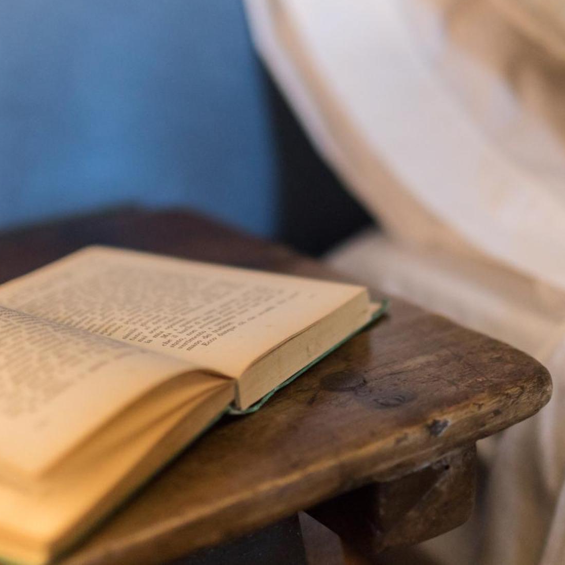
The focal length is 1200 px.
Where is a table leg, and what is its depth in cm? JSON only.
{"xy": [405, 503], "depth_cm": 59.0}
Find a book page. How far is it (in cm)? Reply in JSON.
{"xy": [174, 304], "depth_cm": 66.1}
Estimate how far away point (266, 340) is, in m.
0.600
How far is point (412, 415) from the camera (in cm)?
57.4
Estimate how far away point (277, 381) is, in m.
0.605
